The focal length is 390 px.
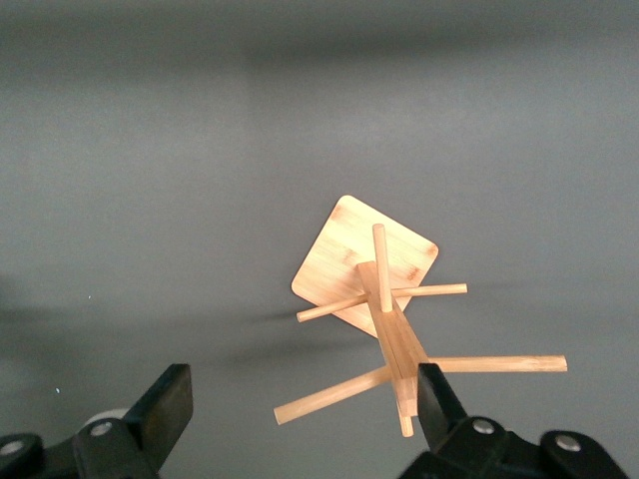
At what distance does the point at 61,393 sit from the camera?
1.938ft

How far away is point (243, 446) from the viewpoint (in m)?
0.601

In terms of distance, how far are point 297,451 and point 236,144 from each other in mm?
475

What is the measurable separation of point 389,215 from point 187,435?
46.2 cm

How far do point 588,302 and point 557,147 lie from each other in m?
0.233

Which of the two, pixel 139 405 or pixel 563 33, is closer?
pixel 139 405

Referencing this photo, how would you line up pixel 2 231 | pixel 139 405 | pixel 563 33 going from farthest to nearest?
1. pixel 2 231
2. pixel 563 33
3. pixel 139 405

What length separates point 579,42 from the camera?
51.2 centimetres

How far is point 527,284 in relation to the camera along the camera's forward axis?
1.837 ft

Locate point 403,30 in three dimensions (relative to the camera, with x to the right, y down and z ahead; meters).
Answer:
(0.109, -0.281, 0.512)

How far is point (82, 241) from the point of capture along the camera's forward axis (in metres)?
0.556

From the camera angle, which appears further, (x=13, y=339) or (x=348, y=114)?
(x=13, y=339)

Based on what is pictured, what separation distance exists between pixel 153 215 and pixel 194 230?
6.2 centimetres

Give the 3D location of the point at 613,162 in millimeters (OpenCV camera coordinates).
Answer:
(406, -110, 534)

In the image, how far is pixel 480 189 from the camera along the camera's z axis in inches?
21.29

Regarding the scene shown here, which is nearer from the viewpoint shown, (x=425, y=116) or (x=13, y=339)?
(x=425, y=116)

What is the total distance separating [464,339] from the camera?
573 millimetres

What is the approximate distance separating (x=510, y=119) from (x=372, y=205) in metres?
0.222

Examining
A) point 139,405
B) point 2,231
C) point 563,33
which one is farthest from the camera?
point 2,231

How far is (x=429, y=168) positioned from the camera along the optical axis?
1.763ft

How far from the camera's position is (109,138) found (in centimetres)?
53.5

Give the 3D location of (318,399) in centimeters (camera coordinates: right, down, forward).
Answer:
(-0.3, 9.8, 23.9)

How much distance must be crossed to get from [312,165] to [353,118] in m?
0.086
